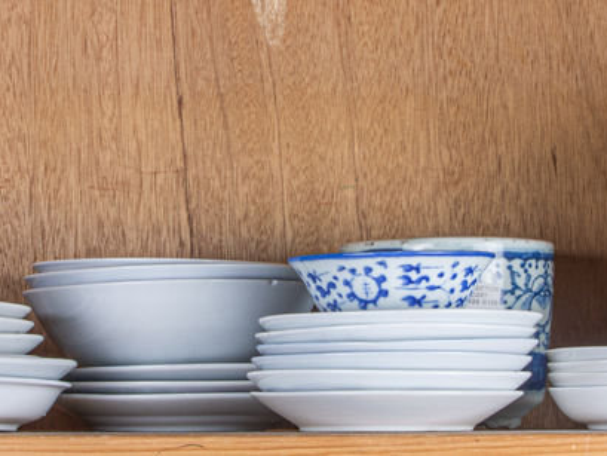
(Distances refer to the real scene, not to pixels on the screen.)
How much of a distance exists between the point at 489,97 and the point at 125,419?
45 centimetres

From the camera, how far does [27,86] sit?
108 centimetres

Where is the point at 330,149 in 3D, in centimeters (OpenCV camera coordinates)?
(2, -7, 108)

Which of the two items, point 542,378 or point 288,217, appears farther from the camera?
point 288,217

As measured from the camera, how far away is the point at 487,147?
1.09 m

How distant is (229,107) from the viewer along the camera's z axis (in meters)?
1.09

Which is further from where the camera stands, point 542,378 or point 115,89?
point 115,89

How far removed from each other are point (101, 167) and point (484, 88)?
351 millimetres

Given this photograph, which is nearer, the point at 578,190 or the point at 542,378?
the point at 542,378

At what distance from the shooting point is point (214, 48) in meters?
1.09

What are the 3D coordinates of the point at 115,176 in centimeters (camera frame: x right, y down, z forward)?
(-17, -5, 107)

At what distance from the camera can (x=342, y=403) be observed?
0.73 m

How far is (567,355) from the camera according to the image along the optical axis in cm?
80

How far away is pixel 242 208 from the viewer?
1.07m

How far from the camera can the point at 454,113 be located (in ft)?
3.59

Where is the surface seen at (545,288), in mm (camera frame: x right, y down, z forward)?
(183, 46, 925)

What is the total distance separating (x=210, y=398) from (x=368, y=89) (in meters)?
0.37

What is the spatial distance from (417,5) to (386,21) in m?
0.03

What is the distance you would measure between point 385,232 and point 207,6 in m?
0.26

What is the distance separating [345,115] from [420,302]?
33cm

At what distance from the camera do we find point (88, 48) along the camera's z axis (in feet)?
3.57
